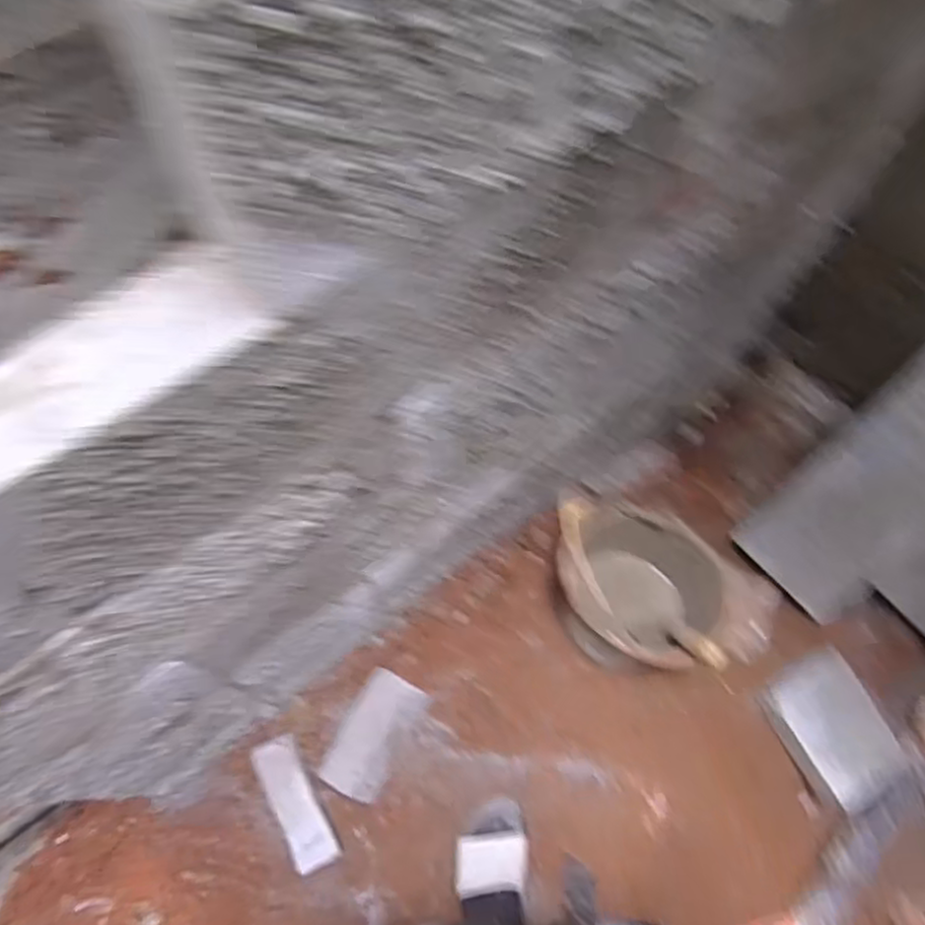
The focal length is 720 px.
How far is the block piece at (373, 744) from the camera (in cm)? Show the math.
Endpoints: (403, 680), (340, 793)
Actual span ≈ 21.8 cm
Span in the image = √((403 − 340)² + (793 − 680)²) = 129 px
Depth = focal length × actual span ÷ span in the image = 720 × 21.8 ÷ 129 = 121.7 cm
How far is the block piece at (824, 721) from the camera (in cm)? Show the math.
Endpoints: (789, 666), (875, 795)
Actual span ≈ 26.8 cm
Span in the image = √((875 − 789)² + (795 − 666)²) = 155 px
Depth = focal length × actual span ÷ span in the image = 720 × 26.8 ÷ 155 = 124.5 cm
